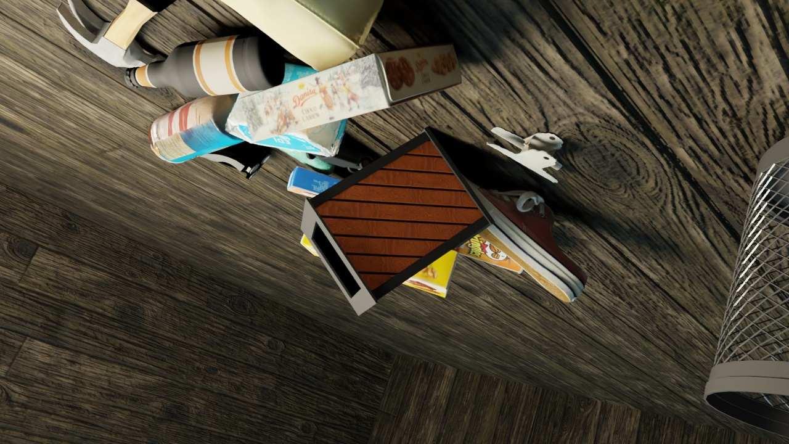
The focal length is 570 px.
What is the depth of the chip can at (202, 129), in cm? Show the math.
Opposite edges: (149, 132), (233, 105)
Real span across the line of sight ≈ 12.8 cm
Span in the image = sqrt((233 - 149)^2 + (132 - 105)^2) = 88 px
Distance = focal length * real span / span in the image = 570 * 12.8 / 88 = 82.9 cm
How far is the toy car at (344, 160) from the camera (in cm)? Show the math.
Opposite edges: (308, 154), (378, 156)
Real span across the line of sight ≈ 9.7 cm
Span in the image = sqrt((378 - 308)^2 + (156 - 154)^2) = 70 px
Distance = focal length * real span / span in the image = 570 * 9.7 / 70 = 79.0 cm
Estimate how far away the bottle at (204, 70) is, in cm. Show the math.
Opposite edges: (125, 78), (284, 57)
Real span across the line of sight ≈ 17.5 cm
Span in the image = sqrt((284 - 125)^2 + (78 - 57)^2) = 160 px
Distance = focal length * real span / span in the image = 570 * 17.5 / 160 = 62.3 cm
